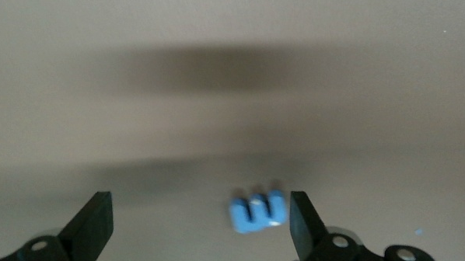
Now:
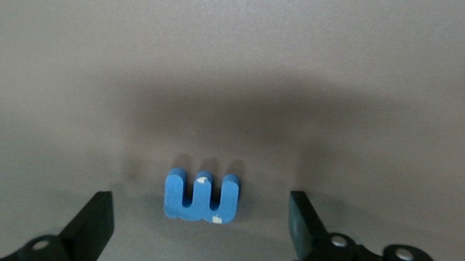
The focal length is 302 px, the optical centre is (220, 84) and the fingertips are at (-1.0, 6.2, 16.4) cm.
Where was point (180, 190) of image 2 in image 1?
[245, 214]
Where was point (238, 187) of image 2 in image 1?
[282, 198]
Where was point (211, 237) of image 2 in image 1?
[275, 234]
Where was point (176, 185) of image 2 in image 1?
[241, 211]
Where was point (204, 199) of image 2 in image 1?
[262, 213]
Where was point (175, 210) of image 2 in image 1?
[244, 227]
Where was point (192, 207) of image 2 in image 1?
[255, 221]
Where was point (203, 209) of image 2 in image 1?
[264, 220]
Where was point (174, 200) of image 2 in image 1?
[242, 221]
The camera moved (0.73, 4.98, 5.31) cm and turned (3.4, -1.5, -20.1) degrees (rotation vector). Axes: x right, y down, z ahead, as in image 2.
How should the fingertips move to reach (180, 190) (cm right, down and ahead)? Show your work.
Match in image 1: (245, 214)
Lens distortion: small
Without the rotation = (245, 214) rotated by (-3.4, 1.5, 20.1) degrees = (203, 238)
Disparity in y = 238 − 190 = 48 px
Pixels from centre = 238 − 84 = 154 px
Depth = (focal length × move down − pixels from centre × move ahead) / disparity = (302 × 4.98 − 154 × 5.31) / 48 = (1503.96 − 817.74) / 48 = 686.22 / 48 = 14.3 cm
Right of the camera = (x − centre x) × depth / focal length = (180 − 220) × 14.3 / 302 = -1.9 cm
Down from the camera = (y − centre y) × depth / focal length = (190 − 84) × 14.3 / 302 = 5.0 cm
From the fingertips = (right, down, depth) − fingertips = (-1.9, 5.0, 14.3) − (-1.0, 6.2, 16.4) = (-0.9, -1.2, -2.1) cm
Between the fingers? maybe
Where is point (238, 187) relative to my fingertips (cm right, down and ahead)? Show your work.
Match in image 1: (282, 198)
Lens distortion: small
Without the rotation = (282, 198) rotated by (-3.4, 1.5, 20.1) degrees = (244, 236)
Disparity in y = 236 − 187 = 49 px
Pixels from centre = 236 − 84 = 152 px
Depth = (focal length × move down − pixels from centre × move ahead) / disparity = (302 × 4.98 − 152 × 5.31) / 49 = (1503.96 − 807.12) / 49 = 696.84 / 49 = 14.2 cm
Right of the camera = (x − centre x) × depth / focal length = (238 − 220) × 14.2 / 302 = 0.8 cm
Down from the camera = (y − centre y) × depth / focal length = (187 − 84) × 14.2 / 302 = 4.8 cm
From the fingertips = (right, down, depth) − fingertips = (0.8, 4.8, 14.2) − (-1.0, 6.2, 16.4) = (1.8, -1.4, -2.2) cm
Between the fingers? maybe
